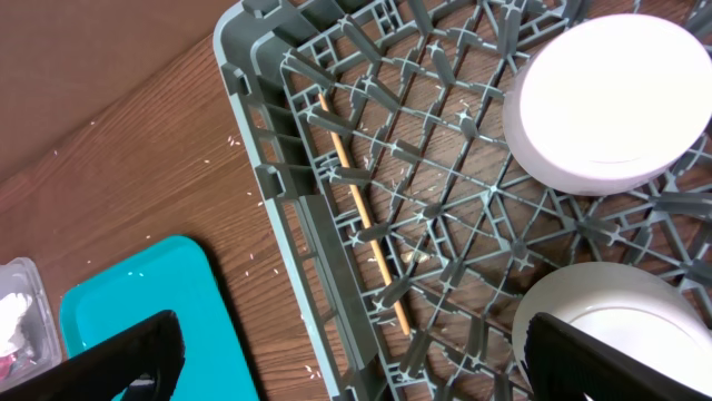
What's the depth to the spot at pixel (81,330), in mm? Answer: 530 mm.
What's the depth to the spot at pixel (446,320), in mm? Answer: 337 mm.
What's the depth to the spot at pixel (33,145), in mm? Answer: 532 mm.
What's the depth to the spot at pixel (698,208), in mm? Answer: 247 mm.
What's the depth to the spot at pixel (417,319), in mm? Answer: 344 mm.
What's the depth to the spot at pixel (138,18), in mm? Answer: 380 mm.
